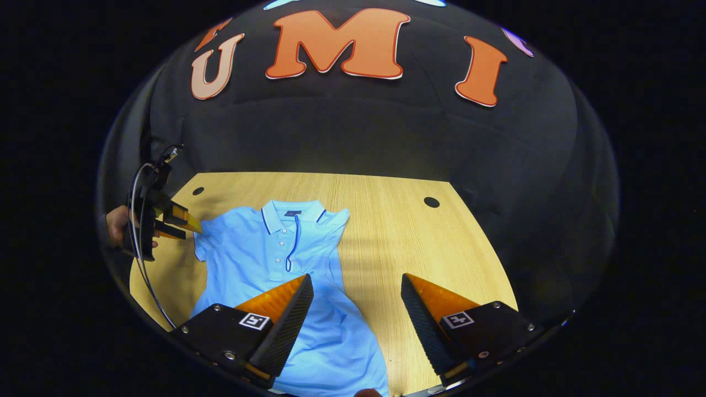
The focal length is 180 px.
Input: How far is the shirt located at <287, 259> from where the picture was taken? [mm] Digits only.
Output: 299
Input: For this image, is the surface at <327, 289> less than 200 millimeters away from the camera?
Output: No
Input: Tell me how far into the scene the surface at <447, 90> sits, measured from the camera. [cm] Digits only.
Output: 31.9
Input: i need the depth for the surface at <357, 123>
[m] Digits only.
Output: 0.433
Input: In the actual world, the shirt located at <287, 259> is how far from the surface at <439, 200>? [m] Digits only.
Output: 0.450
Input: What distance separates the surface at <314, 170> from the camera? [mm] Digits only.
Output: 569
